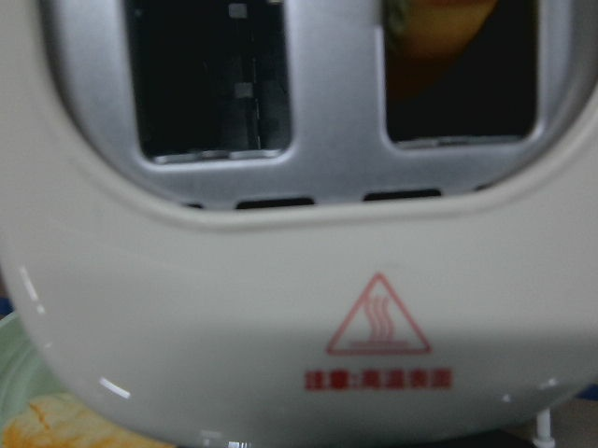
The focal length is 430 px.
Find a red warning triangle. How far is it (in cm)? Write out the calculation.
Pixel: (378, 326)
Endpoints: (378, 273), (379, 354)
Apparent span = √((379 - 378)² + (354 - 273)²) = 81 px
Real span ≈ 1.4 cm
Depth = focal length · real span / apparent span = 430 · 1.4 / 81 = 7.4 cm
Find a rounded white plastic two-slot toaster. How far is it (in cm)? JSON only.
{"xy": [297, 224], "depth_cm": 7.1}
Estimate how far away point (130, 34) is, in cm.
7.1
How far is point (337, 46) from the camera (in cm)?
7.2
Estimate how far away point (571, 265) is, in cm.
7.4
